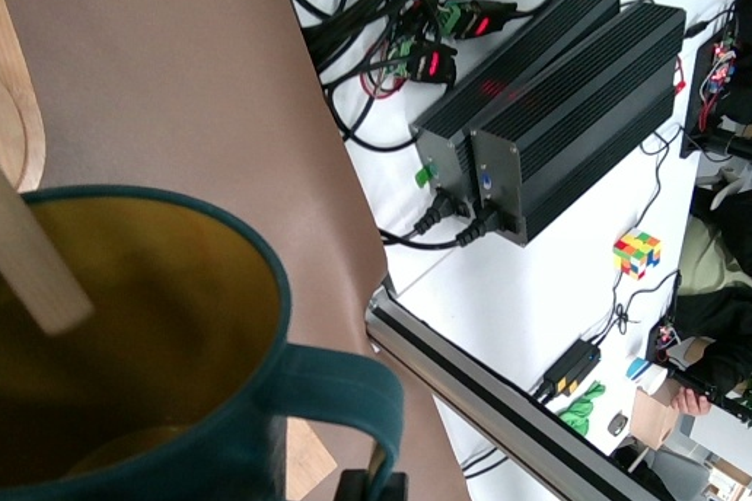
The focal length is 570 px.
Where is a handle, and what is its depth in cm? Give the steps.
Location: (337, 388)
Edges: (285, 346), (397, 455)
Apparent size = √((397 − 285)² + (455 − 346)²) = 156 px
True size ≈ 3.4 cm
Depth = focal length × true size / apparent size = 570 × 3.4 / 156 = 12.4 cm
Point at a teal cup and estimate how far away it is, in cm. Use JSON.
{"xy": [110, 446], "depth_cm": 18.0}
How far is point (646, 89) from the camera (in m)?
0.55
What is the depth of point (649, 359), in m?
1.39
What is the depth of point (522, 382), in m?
0.99
